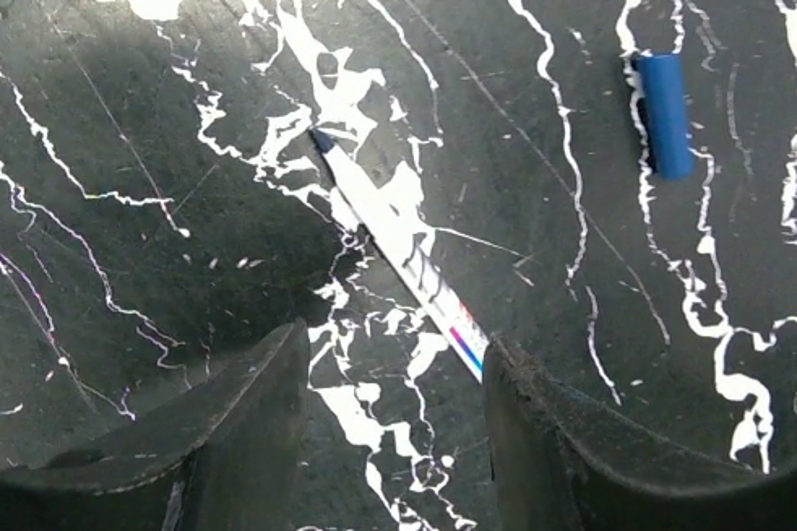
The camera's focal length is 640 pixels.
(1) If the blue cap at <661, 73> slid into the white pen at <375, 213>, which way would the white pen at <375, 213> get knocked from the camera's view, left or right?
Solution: Left
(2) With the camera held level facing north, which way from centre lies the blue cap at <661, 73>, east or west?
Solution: East
